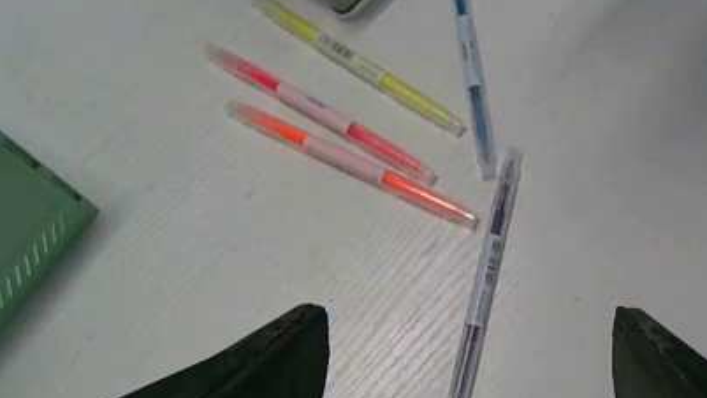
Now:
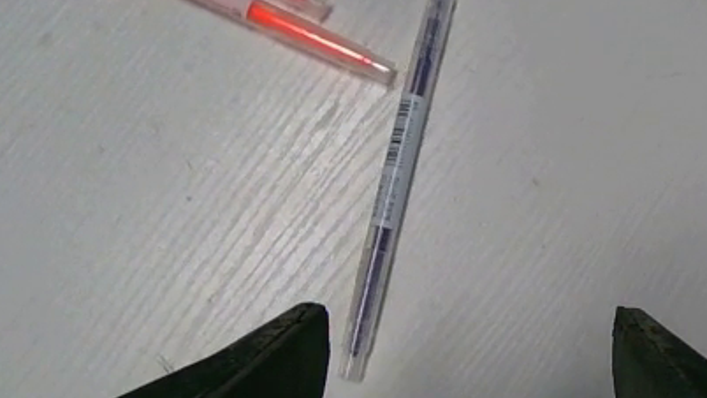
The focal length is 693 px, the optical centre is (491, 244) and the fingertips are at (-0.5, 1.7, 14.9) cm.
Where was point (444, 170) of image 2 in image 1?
[510, 287]
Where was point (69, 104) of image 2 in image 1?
[259, 235]
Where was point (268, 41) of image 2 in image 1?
[393, 198]
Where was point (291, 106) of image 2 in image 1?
[405, 240]
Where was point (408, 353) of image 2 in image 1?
out of view
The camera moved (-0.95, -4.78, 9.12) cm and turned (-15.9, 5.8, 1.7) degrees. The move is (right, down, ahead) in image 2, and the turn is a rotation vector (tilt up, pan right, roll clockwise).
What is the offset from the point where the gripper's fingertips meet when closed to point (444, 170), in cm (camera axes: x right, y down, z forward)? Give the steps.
Match in image 1: (510, 287)
Lens distortion: small
Without the rotation = (510, 287) rotated by (15.9, -5.8, -1.7) degrees = (437, 92)
Shift in y = 92 − 170 = -78 px
Pixels from centre = 92 − 244 = -152 px
Depth = (focal length × move down − pixels from centre × move ahead) / shift = (693 × (-4.78) − (-152) × 9.12) / (-78) = (-3312.54 − (-1386.24)) / (-78) = -1926.3 / (-78) = 24.7 cm
Right of the camera = (x − centre x) × depth / focal length = (444 − 491) × 24.7 / 693 = -1.7 cm
Down from the camera = (y − centre y) × depth / focal length = (170 − 244) × 24.7 / 693 = -2.6 cm
From the fingertips = (right, down, depth) − fingertips = (-1.7, -2.6, 24.7) − (-0.5, 1.7, 14.9) = (-1.2, -4.3, 9.8) cm
Between the fingers? no
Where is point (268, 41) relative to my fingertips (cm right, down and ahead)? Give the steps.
Match in image 1: (393, 198)
Lens distortion: small
Without the rotation = (393, 198) rotated by (15.9, -5.8, -1.7) degrees = (307, -3)
Shift in y = -3 − 41 = -44 px
Pixels from centre = -3 − 244 = -247 px
Depth = (focal length × move down − pixels from centre × move ahead) / shift = (693 × (-4.78) − (-247) × 9.12) / (-44) = (-3312.54 − (-2252.64)) / (-44) = -1059.9 / (-44) = 24.1 cm
Right of the camera = (x − centre x) × depth / focal length = (268 − 491) × 24.1 / 693 = -7.8 cm
Down from the camera = (y − centre y) × depth / focal length = (41 − 244) × 24.1 / 693 = -7.1 cm
From the fingertips = (right, down, depth) − fingertips = (-7.8, -7.1, 24.1) − (-0.5, 1.7, 14.9) = (-7.3, -8.8, 9.2) cm
Between the fingers? no
